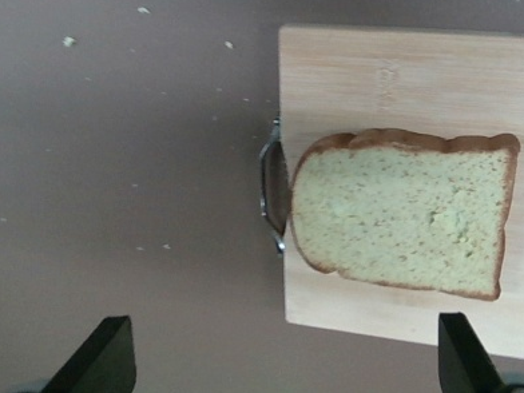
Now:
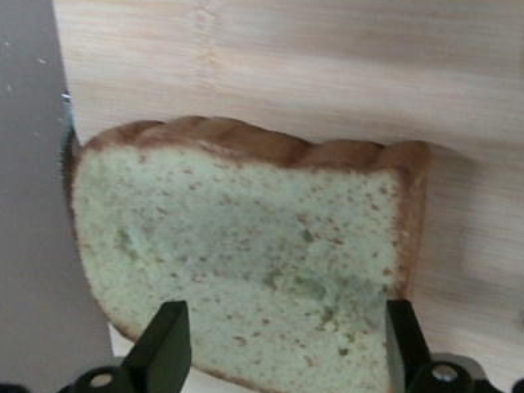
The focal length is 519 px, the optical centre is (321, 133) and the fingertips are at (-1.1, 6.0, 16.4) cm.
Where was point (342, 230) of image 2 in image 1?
[475, 183]
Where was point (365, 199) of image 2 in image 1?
[489, 165]
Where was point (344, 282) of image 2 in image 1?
[473, 212]
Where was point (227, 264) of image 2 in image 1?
[401, 211]
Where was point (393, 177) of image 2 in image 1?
[505, 152]
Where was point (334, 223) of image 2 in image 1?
[470, 180]
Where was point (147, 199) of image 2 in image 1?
[351, 179]
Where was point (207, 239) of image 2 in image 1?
[390, 199]
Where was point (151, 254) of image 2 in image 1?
[347, 213]
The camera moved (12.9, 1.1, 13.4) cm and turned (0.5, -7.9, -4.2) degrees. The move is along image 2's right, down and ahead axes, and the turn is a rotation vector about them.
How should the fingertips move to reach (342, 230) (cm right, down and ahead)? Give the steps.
In image 1: (475, 183)
Lens distortion: small
Without the rotation = (475, 183) rotated by (-0.5, 7.9, 4.2) degrees = (552, 205)
Disparity in x = 552 - 342 = 210 px
Pixels from centre = 552 - 321 = 231 px
Depth = (focal length × move right - pixels from centre × move ahead) / disparity = (519 × 12.9 - 231 × 13.4) / 210 = (6695.1 - 3095.4) / 210 = 3599.7 / 210 = 17.1 cm
Right of the camera = (x - centre x) × depth / focal length = (342 - 321) × 17.1 / 519 = 0.7 cm
Down from the camera = (y - centre y) × depth / focal length = (230 - 133) × 17.1 / 519 = 3.2 cm
From the fingertips = (right, down, depth) - fingertips = (0.7, 3.2, 17.1) - (-1.1, 6.0, 16.4) = (1.8, -2.8, 0.7) cm
Is that point where the fingertips would close? no
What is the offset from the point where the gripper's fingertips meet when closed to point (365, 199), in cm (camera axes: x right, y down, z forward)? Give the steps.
In image 1: (489, 165)
Lens distortion: small
Without the rotation = (489, 165) rotated by (-0.5, 7.9, 4.2) degrees = (569, 187)
Disparity in x = 569 - 365 = 204 px
Pixels from centre = 569 - 321 = 248 px
Depth = (focal length × move right - pixels from centre × move ahead) / disparity = (519 × 12.9 - 248 × 13.4) / 204 = (6695.1 - 3323.2) / 204 = 3371.9 / 204 = 16.5 cm
Right of the camera = (x - centre x) × depth / focal length = (365 - 321) × 16.5 / 519 = 1.4 cm
Down from the camera = (y - centre y) × depth / focal length = (199 - 133) × 16.5 / 519 = 2.1 cm
From the fingertips = (right, down, depth) - fingertips = (1.4, 2.1, 16.5) - (-1.1, 6.0, 16.4) = (2.5, -3.9, 0.1) cm
Is that point where the fingertips would close? no
